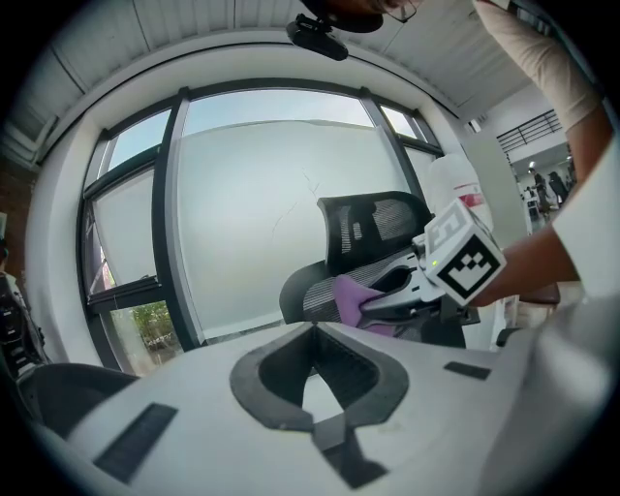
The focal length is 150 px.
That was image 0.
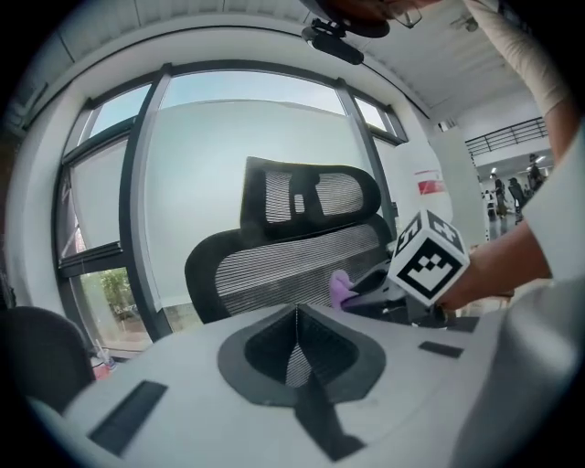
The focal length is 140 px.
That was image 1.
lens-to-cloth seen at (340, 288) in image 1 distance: 237 millimetres.
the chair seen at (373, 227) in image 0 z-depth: 346 millimetres.
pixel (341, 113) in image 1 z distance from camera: 1035 millimetres.
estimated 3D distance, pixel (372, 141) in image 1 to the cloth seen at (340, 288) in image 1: 1338 millimetres.
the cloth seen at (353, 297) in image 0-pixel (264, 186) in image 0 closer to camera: The cloth seen at (353, 297) in image 0.
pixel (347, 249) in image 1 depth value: 326 millimetres.
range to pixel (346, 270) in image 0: 299 millimetres.
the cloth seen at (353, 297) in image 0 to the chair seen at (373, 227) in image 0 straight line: 200 millimetres.
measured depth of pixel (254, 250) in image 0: 751 millimetres.
